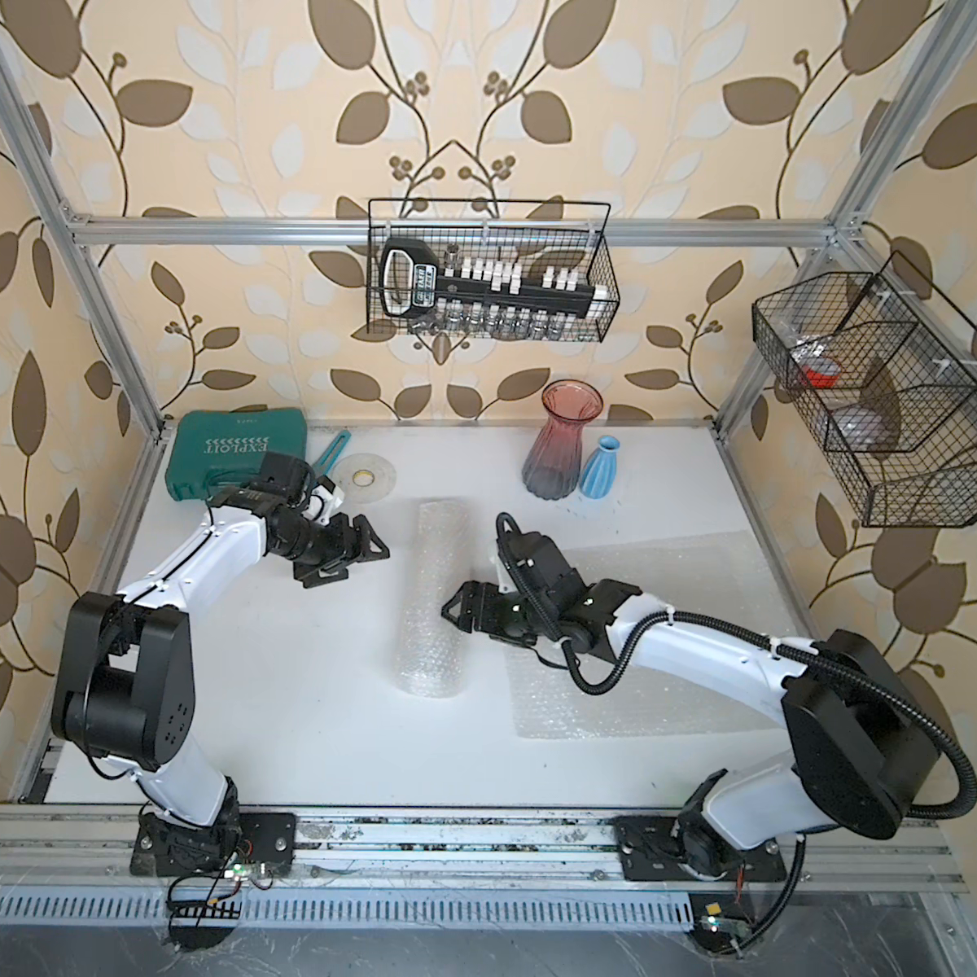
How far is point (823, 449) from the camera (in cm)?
76.7
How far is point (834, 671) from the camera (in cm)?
44.5
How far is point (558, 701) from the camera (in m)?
0.869
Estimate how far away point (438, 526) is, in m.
0.969
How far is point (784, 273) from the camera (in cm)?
100.4
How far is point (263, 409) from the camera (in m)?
1.239
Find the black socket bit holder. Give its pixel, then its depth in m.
(473, 294), 0.852 m
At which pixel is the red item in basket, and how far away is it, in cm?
(818, 374), 82.1 cm
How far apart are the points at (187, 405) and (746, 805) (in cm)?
112.2
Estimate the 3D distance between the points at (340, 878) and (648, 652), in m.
0.476
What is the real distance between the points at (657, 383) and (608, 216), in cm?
41.1
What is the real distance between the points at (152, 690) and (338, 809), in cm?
43.8
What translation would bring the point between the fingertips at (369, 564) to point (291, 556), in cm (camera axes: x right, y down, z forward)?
-9.3, -2.5, -11.0
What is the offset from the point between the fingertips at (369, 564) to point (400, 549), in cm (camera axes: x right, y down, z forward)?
4.5, -0.6, 15.2
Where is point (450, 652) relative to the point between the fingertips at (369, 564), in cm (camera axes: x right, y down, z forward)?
11.7, 12.0, -3.3
